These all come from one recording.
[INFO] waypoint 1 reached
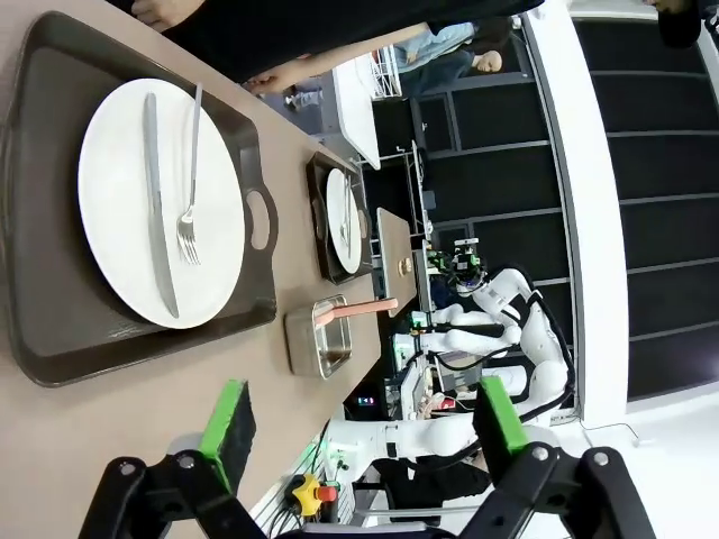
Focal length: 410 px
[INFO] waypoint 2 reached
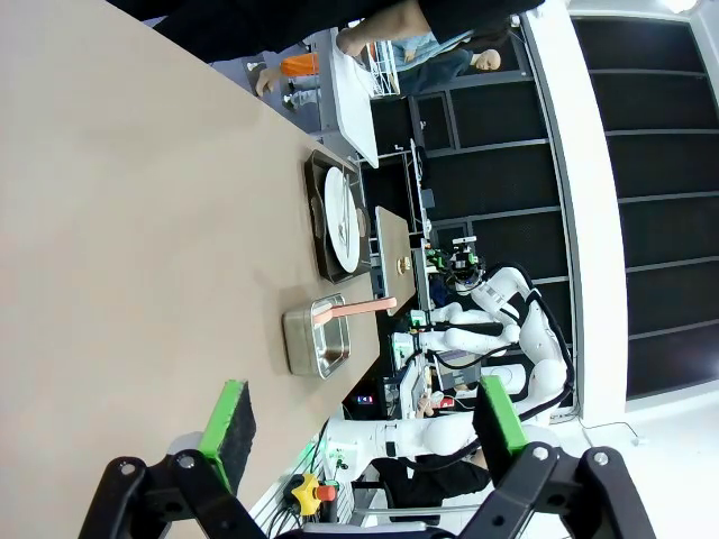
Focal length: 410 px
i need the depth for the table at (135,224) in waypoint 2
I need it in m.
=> about 0.35 metres
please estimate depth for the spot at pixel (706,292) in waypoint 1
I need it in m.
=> about 3.59 metres
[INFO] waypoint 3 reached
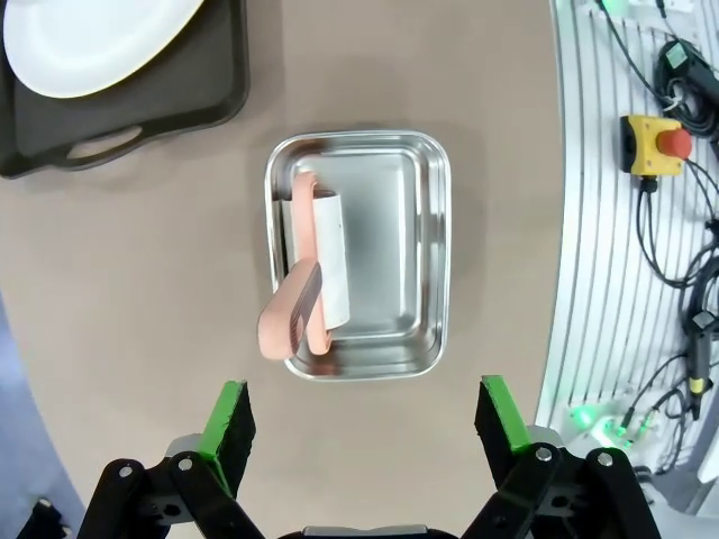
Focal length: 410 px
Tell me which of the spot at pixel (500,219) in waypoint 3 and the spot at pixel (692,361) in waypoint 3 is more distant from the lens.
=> the spot at pixel (692,361) in waypoint 3
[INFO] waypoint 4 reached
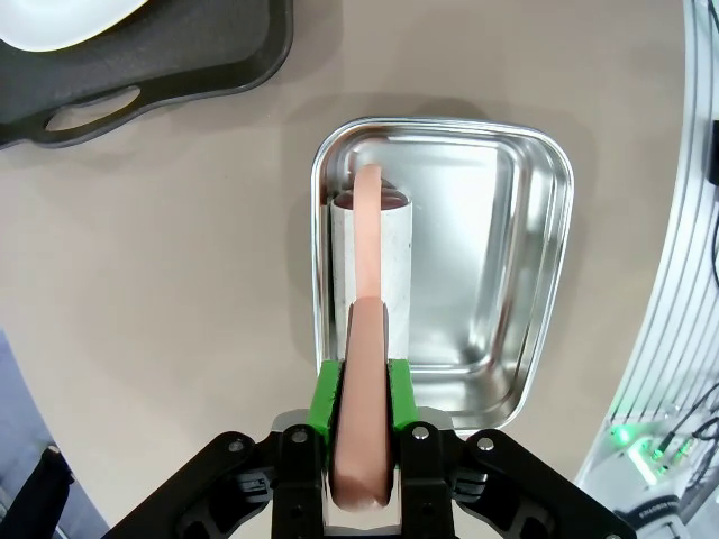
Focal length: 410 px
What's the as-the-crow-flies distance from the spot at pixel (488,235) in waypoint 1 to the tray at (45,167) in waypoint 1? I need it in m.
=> about 4.69 metres
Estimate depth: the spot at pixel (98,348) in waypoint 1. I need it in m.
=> about 0.29 metres
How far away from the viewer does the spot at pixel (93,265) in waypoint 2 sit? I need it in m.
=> about 0.29 metres
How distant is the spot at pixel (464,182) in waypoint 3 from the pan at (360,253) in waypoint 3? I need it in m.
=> about 0.11 metres
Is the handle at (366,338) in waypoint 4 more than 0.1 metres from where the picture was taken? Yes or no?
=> yes
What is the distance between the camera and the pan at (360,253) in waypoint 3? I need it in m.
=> about 0.34 metres
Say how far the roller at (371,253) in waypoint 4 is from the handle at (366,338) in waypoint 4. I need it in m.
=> about 0.05 metres
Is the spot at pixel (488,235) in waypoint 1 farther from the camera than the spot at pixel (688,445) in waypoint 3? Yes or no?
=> yes
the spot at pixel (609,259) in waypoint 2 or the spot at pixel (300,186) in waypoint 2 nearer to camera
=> the spot at pixel (300,186) in waypoint 2
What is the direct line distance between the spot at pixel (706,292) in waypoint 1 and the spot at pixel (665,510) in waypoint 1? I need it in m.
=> about 2.86 metres
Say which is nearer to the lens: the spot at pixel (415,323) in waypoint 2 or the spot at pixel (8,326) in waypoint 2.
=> the spot at pixel (8,326) in waypoint 2
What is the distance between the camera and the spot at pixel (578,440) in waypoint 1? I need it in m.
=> about 3.60 metres
